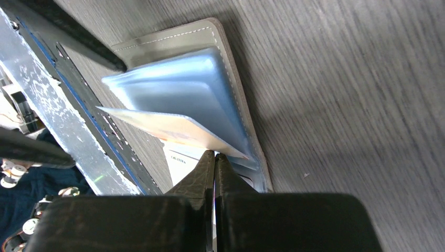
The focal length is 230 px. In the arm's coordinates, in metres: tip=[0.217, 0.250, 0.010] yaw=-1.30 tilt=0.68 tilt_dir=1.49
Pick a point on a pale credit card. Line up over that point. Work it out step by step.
Pale credit card: at (175, 129)
Spot straight below the gripper: (220, 151)
Offset right in the picture ≈ -0.013 m
Offset up in the picture ≈ 0.027 m
Picture right, in the arm's axes = (cos(yaw), sin(yaw)) = (cos(-1.30), sin(-1.30)) = (0.267, -0.964)
Picture up, in the arm's axes = (-sin(yaw), cos(yaw)) = (0.964, 0.267)
Move = offset right × picture right + offset up × picture up = -0.013 × (0.267, -0.964) + 0.027 × (0.964, 0.267) = (0.023, 0.020) m
Goal = tip + move = (0.217, 0.250) + (0.023, 0.020) = (0.240, 0.270) m
Length of the move = √(0.023² + 0.020²) = 0.030 m
Lined up to begin with (within 0.02 m)? 0.030 ≥ 0.02, so no
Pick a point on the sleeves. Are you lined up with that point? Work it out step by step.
Sleeves: at (178, 89)
Spot straight below the gripper: (220, 151)
Offset right in the picture ≈ -0.017 m
Offset up in the picture ≈ 0.047 m
Picture right, in the arm's axes = (cos(yaw), sin(yaw)) = (cos(-1.30), sin(-1.30)) = (0.267, -0.964)
Picture up, in the arm's axes = (-sin(yaw), cos(yaw)) = (0.964, 0.267)
Move = offset right × picture right + offset up × picture up = -0.017 × (0.267, -0.964) + 0.047 × (0.964, 0.267) = (0.041, 0.029) m
Goal = tip + move = (0.217, 0.250) + (0.041, 0.029) = (0.258, 0.279) m
Length of the move = √(0.041² + 0.029²) = 0.050 m
Lined up (within 0.02 m)? 0.050 ≥ 0.02, so no
